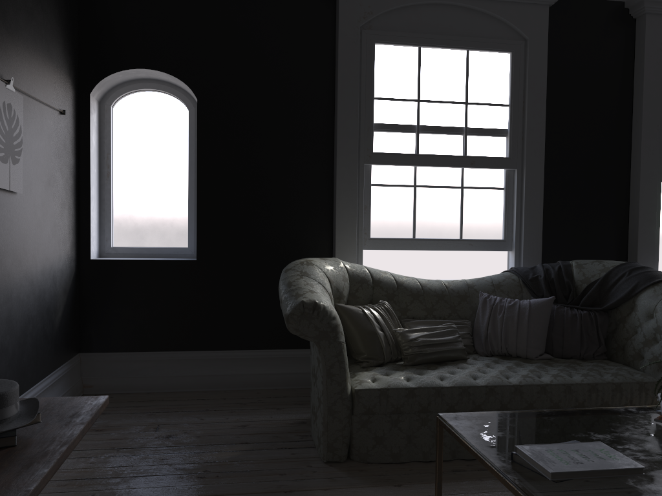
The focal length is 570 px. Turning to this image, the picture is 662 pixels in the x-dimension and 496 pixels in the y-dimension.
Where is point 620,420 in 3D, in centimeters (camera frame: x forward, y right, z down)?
(232, 117, 65)

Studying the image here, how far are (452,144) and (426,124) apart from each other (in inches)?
11.2

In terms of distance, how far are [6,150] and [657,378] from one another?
4076 millimetres

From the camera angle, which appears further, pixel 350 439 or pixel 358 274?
pixel 358 274

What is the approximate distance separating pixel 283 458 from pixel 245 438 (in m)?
0.41

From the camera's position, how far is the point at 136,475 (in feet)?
10.1

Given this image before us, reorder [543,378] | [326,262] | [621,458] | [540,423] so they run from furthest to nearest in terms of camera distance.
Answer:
[326,262] > [543,378] > [540,423] > [621,458]

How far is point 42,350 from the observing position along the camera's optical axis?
12.3 ft

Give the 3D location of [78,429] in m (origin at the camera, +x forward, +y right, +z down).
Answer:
(1.69, -0.75, 0.50)

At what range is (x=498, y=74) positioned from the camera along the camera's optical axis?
196 inches

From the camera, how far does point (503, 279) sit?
14.8 feet

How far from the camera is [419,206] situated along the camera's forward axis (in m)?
4.96

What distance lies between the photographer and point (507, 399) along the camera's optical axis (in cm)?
341

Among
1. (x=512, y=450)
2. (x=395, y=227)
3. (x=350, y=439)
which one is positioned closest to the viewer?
(x=512, y=450)

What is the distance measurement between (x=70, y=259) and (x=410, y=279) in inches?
102

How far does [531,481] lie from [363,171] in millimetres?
3388

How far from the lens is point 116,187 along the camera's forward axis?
16.1ft

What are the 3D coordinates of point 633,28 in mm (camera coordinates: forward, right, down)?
(5238, 2768, -2110)

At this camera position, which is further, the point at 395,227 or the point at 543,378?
the point at 395,227

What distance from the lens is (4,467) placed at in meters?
1.41

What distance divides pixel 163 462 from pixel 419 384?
1.54 metres

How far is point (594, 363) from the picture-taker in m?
3.87

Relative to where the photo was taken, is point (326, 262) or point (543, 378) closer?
point (543, 378)
